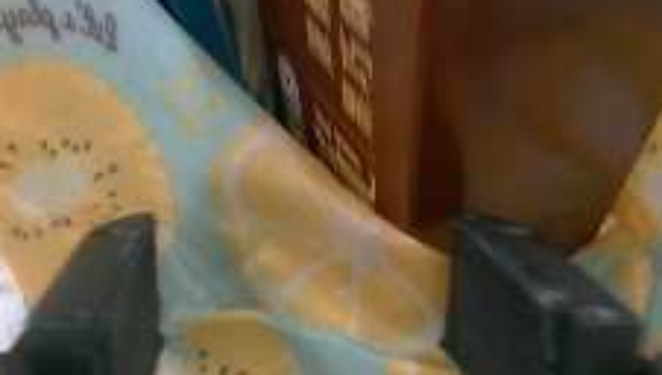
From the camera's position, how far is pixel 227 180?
0.412ft

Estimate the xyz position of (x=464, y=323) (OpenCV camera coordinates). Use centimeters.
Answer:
(1.9, 2.0, 9.3)

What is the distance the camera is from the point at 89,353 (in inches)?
2.61

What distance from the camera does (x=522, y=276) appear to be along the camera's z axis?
7.8 cm

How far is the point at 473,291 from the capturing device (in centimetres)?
9.0

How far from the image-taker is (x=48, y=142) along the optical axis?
128 millimetres

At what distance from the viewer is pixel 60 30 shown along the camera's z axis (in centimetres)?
12.6

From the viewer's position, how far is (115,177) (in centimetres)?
12.7

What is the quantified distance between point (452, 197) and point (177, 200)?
5.7 centimetres

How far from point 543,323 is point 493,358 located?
15 mm

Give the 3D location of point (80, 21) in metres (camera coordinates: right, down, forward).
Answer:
(-0.050, -0.033, 0.125)

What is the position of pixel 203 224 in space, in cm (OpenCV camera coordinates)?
(-2.6, 0.7, 12.7)

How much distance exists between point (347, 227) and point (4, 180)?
0.07 metres

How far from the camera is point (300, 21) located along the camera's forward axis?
114mm

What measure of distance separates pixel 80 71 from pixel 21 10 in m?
0.02

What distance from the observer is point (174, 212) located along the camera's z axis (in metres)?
0.13

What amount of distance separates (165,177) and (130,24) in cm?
3.1
